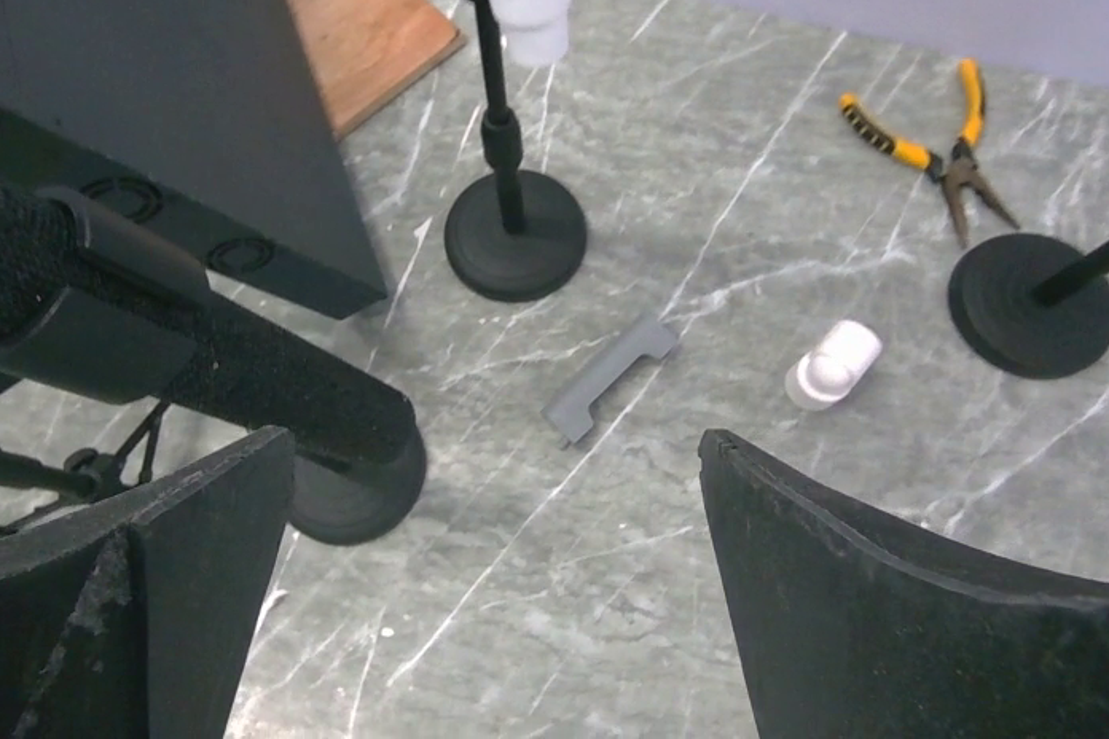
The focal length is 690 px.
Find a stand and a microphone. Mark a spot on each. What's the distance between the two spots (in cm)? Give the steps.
Stand: pixel (1030, 292), depth: about 48.5 cm
Microphone: pixel (21, 268), depth: about 16.1 cm
Offset across the image: about 48.0 cm
Depth offset = 48.5 - 16.1 = 32.4 cm
Distance = sqrt(offset across the image^2 + depth offset^2) = sqrt(48.0^2 + 32.4^2) = 57.9 cm
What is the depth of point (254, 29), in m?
0.50
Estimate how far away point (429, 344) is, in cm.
52.0
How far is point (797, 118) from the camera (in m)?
0.56
